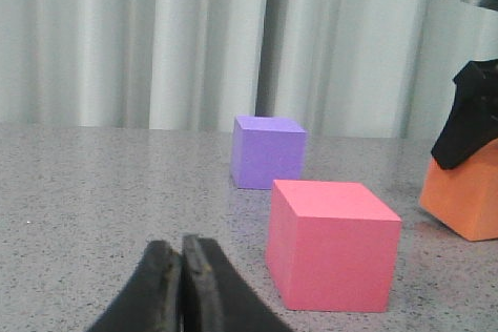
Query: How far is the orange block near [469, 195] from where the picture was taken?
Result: approx. 41.2cm
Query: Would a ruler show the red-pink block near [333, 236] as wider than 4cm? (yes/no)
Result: yes
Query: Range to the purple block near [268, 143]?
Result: approx. 49.0cm
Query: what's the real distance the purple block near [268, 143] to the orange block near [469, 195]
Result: approx. 17.0cm
